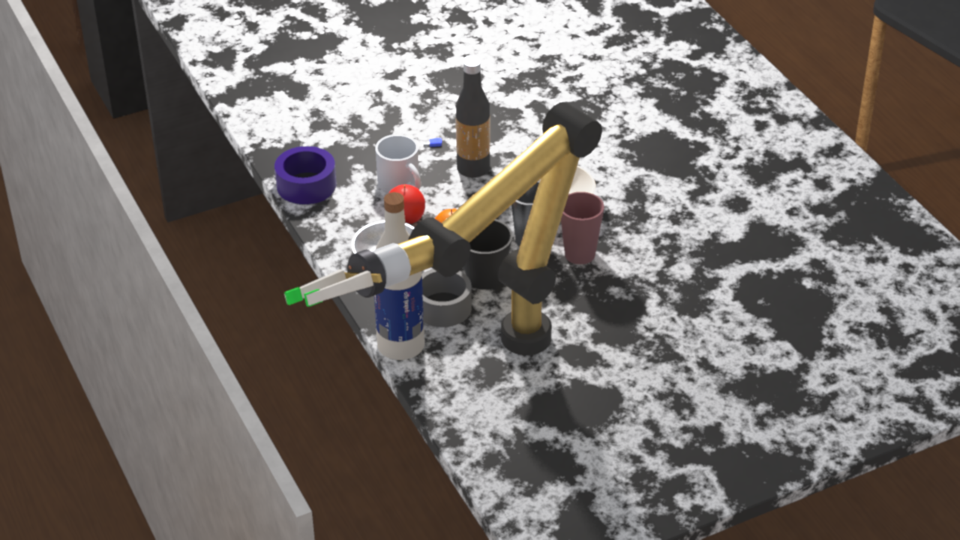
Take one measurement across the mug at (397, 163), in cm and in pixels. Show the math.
True span ~ 7.2 cm
Endpoints: (377, 164), (418, 162)
Span in pixels = sqrt((418 - 377)**2 + (164 - 162)**2) = 41 px
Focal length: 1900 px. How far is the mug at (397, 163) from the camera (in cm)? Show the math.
Depth = focal length * true span / span in pixels = 1900 * 7.2 / 41 = 333.7 cm
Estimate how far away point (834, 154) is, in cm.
341.8
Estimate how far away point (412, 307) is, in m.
2.963
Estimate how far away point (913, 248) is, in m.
3.221
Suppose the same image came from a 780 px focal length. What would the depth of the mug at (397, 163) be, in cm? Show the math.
Depth = focal length * true span / span in pixels = 780 * 7.2 / 41 = 137.0 cm
